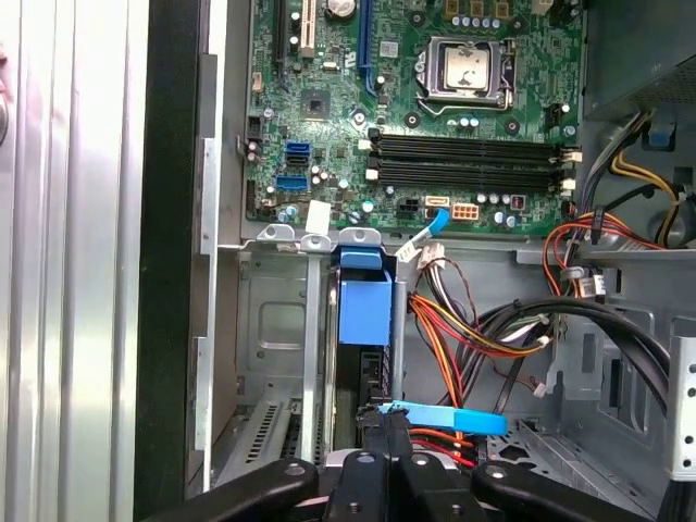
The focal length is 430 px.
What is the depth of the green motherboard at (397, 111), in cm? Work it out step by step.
True size ≈ 24.4 cm
Edge pixels: (248, 107), (578, 118)
Size in the image = sqrt((578 - 248)^2 + (118 - 107)^2) = 330 px
Depth = focal length * true size / size in the image = 430 * 24.4 / 330 = 31.8 cm
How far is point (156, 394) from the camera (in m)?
0.158
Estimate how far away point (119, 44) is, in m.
0.321
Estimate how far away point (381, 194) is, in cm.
31.4
